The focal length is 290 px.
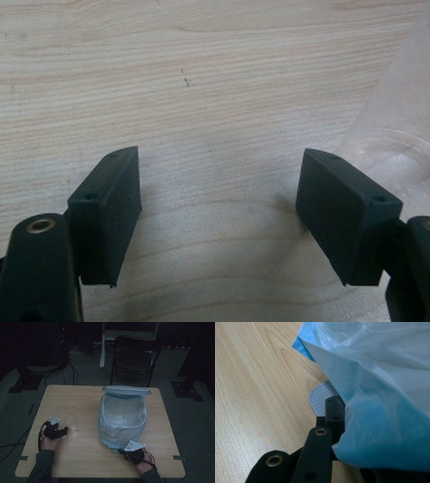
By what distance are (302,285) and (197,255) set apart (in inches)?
1.42

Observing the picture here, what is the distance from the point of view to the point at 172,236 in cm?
10.3

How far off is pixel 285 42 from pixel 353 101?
47 mm

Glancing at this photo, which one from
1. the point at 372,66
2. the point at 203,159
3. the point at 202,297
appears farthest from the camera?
the point at 372,66

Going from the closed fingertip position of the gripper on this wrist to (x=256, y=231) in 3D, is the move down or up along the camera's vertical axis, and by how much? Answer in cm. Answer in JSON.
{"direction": "down", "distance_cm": 1.8}

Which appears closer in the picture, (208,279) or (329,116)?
(208,279)

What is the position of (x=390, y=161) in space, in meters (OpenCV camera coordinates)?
(0.071, 0.000, 0.124)

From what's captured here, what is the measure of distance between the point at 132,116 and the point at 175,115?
1.9cm

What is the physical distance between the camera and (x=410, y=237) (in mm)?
63

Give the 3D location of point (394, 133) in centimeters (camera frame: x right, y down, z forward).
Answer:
(7.7, -1.2, 13.1)

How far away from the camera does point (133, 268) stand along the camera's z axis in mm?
97

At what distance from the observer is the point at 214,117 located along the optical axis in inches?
5.06

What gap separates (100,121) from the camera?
0.124m

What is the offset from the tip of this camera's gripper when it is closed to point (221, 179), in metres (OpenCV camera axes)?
(0.001, 0.000, 0.001)

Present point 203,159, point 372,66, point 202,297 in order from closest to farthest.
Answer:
point 202,297 → point 203,159 → point 372,66

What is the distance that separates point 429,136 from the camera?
131 mm

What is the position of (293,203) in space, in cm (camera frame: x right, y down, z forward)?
(2.9, 1.6, 11.2)

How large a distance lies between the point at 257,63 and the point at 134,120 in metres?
0.067

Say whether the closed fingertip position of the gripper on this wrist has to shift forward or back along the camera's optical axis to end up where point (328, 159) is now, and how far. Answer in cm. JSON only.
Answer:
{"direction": "back", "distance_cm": 2.6}

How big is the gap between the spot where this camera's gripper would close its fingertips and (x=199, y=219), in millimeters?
17

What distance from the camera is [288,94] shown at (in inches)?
5.42

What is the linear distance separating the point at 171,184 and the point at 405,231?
74 mm

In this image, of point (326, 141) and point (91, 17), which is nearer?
point (326, 141)

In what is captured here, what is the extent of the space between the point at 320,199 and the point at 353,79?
0.086 meters

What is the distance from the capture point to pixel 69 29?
0.149m

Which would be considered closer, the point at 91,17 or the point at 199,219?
the point at 199,219

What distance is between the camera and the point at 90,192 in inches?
2.65
